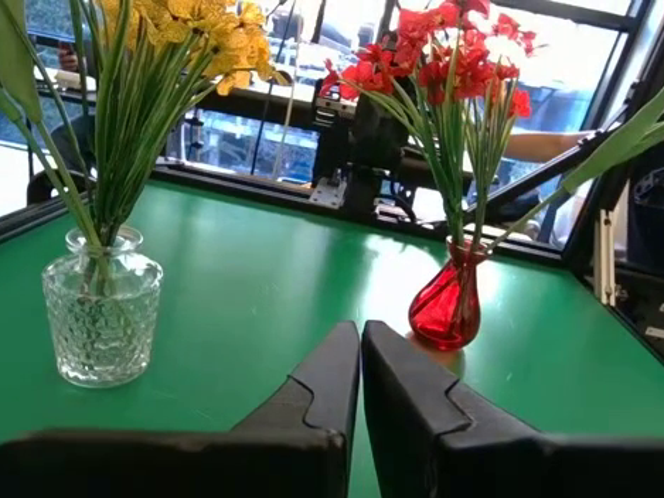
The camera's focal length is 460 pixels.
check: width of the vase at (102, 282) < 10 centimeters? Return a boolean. true
